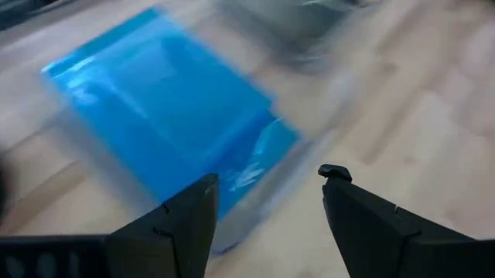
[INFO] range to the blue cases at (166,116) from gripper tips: 16 cm
